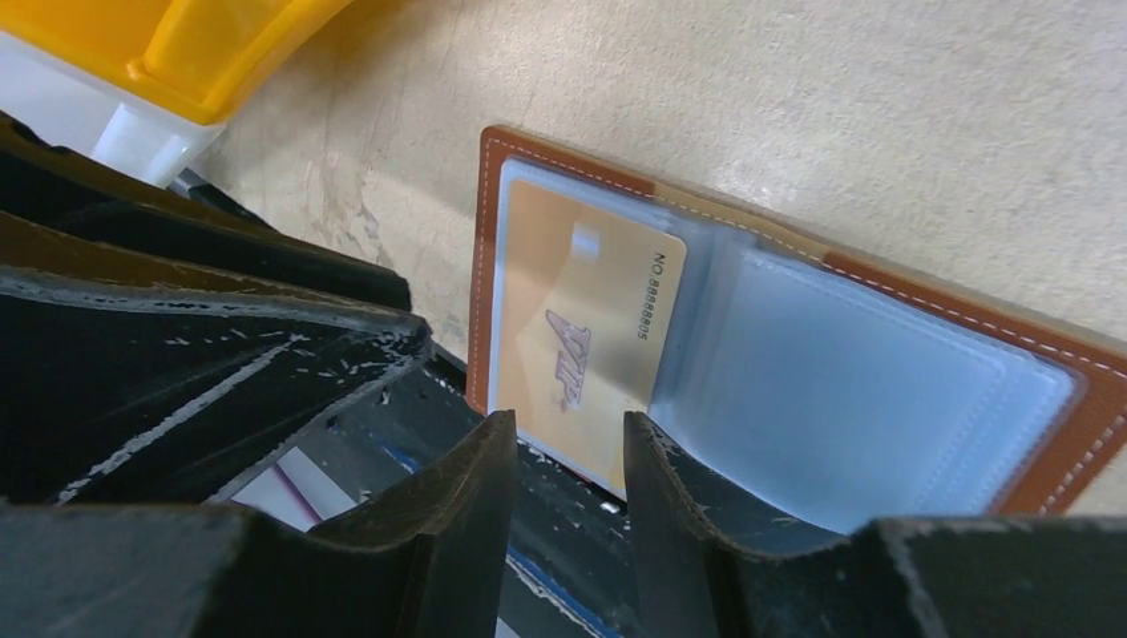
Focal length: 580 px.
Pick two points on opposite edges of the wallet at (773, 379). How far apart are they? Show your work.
True span ≈ 15.9 cm
Edges: (472, 280), (1087, 484)
Span in the image = √((1087 - 472)² + (484 - 280)²) = 648 px
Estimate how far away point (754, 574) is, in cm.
4.4
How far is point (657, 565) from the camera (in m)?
0.081
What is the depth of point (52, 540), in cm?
3.2
